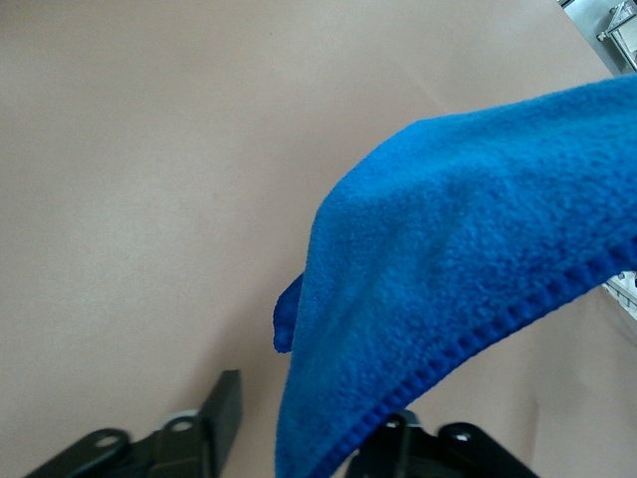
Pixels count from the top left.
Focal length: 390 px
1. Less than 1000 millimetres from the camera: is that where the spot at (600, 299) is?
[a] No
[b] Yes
b
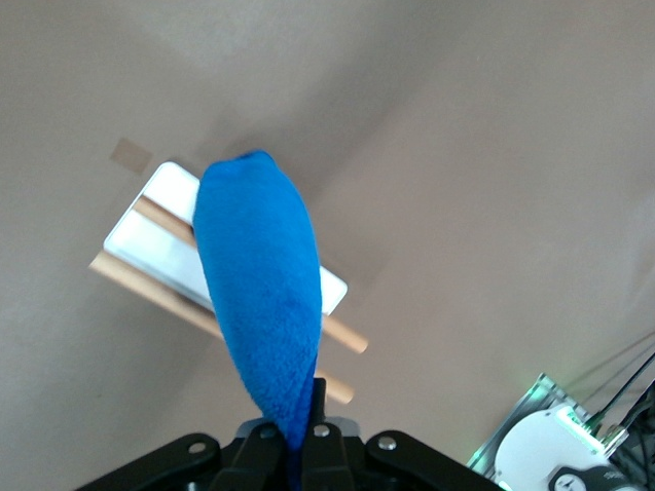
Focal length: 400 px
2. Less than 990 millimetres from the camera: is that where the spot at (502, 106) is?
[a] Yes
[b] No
a
